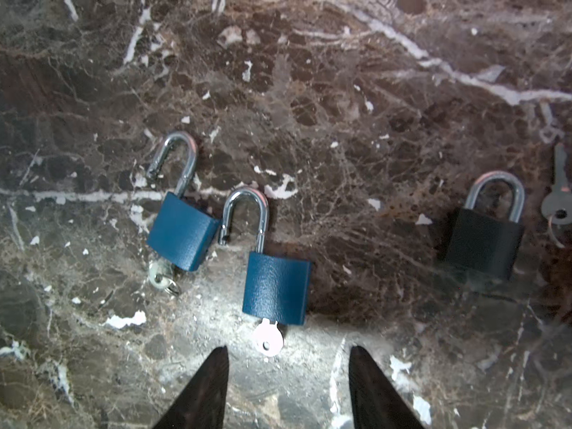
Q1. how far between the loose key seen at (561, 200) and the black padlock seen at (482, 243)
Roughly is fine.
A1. 5 centimeters.

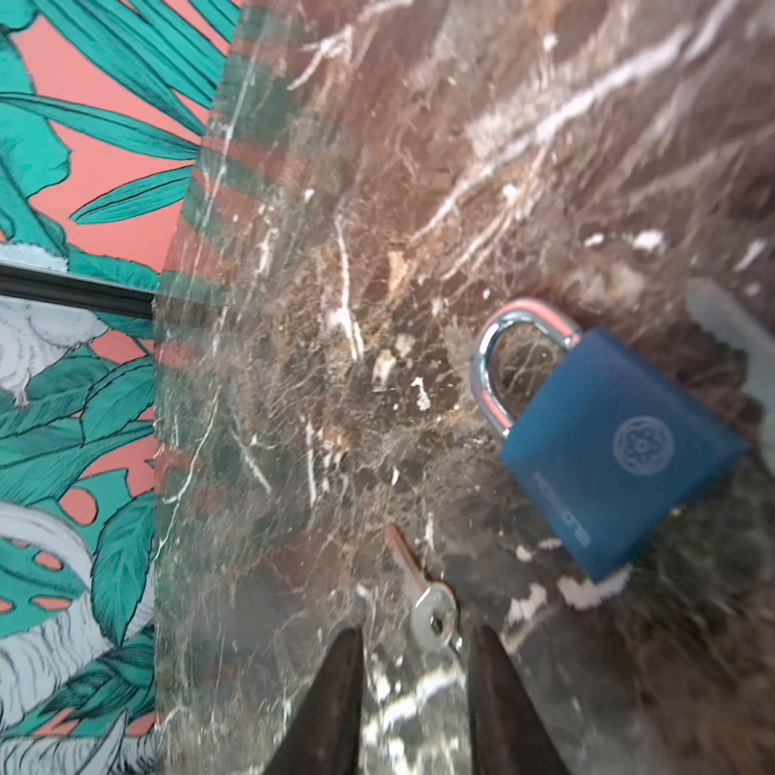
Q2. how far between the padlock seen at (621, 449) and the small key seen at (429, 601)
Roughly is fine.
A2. 9 centimeters.

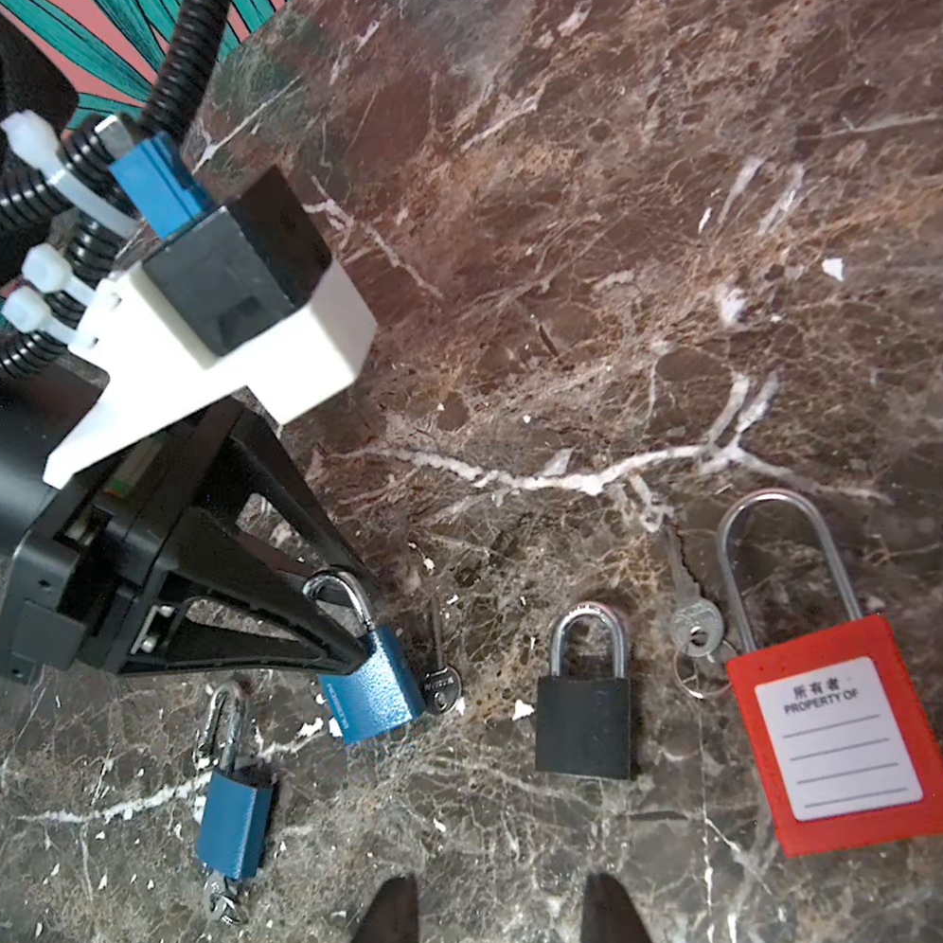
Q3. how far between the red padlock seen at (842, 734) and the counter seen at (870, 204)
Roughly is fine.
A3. 15 centimeters.

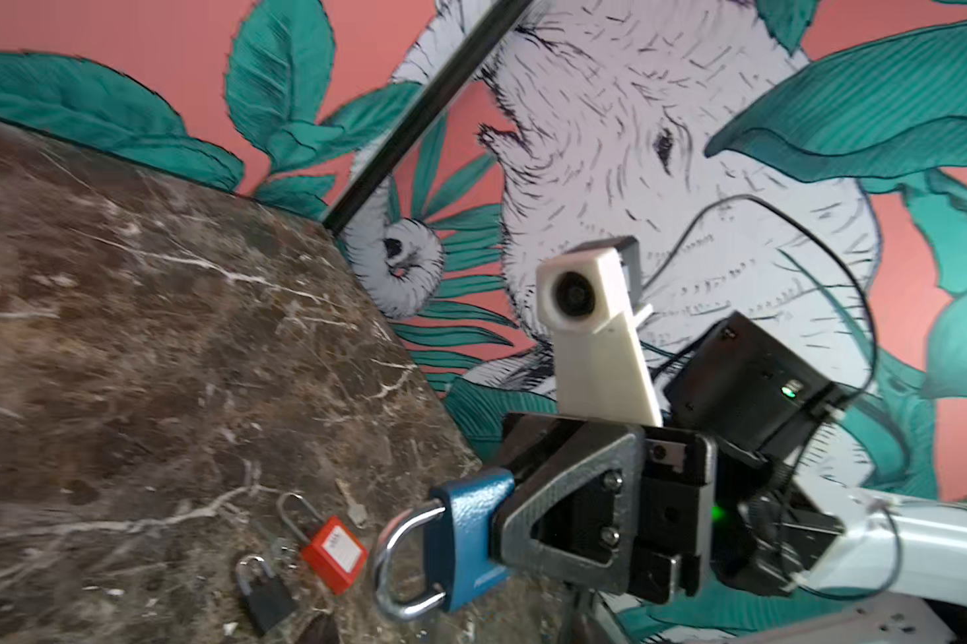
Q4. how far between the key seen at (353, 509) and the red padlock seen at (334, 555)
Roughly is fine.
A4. 8 centimeters.

